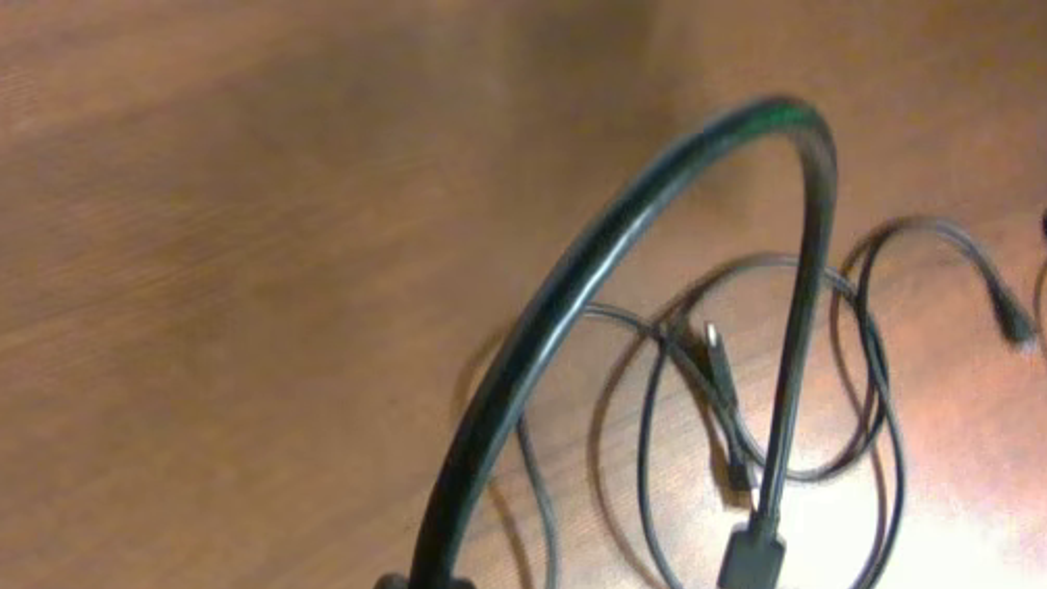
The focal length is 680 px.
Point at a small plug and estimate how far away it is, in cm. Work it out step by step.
Position in the image: (754, 554)
Edges: (720, 569), (775, 584)
Apparent size = √((775 - 720)² + (584 - 569)²) = 57 px
Physical size ≈ 3.4 cm
Depth = focal length × physical size / apparent size = 680 × 3.4 / 57 = 40.6 cm
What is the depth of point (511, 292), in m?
0.371
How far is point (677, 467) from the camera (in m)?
0.389
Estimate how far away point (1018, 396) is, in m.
0.478
